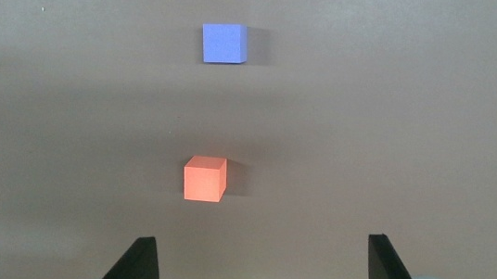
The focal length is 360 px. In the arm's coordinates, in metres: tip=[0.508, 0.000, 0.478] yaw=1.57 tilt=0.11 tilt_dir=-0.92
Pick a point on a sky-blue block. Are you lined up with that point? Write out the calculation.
Sky-blue block: pixel (223, 40)
Going straight down, the gripper lands at: (301, 95)
Error right in the picture ≈ -0.118 m
Error up in the picture ≈ 0.096 m
Picture right, in the arm's axes = (cos(yaw), sin(yaw)) = (cos(1.57), sin(1.57)) = (0.001, 1.000)
Picture up, in the arm's axes = (-sin(yaw), cos(yaw)) = (-1.000, 0.001)
Move = error right × picture right + error up × picture up = -0.118 × (0.001, 1.000) + 0.096 × (-1.000, 0.001) = (-0.096, -0.118) m
Goal = tip + move = (0.508, 0.000) + (-0.096, -0.118) = (0.412, -0.118) m
Distance to move = √((-0.096)² + (-0.118)²) = 0.152 m
Lined up (within 0.02 m)? 0.152 ≥ 0.02, so no
